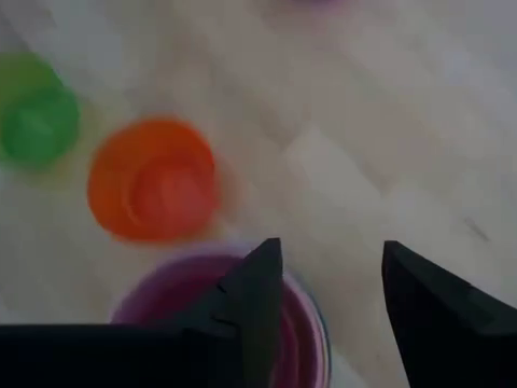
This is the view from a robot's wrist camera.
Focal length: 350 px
Which of the green bowl near (15, 108) and the orange bowl near (154, 180) is closer to the fingertips of the robot arm?
Answer: Of the orange bowl near (154, 180) and the green bowl near (15, 108), the fingertips are closer to the orange bowl.
